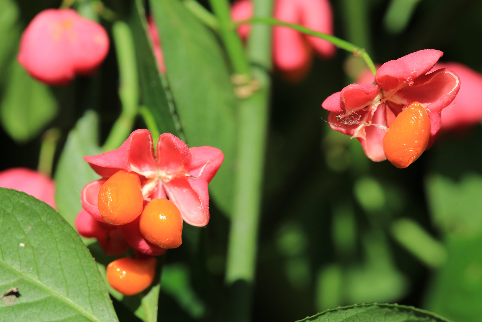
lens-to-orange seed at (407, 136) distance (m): 0.074
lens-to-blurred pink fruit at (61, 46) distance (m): 0.106
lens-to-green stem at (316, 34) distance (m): 0.086
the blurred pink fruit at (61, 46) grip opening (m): 0.013
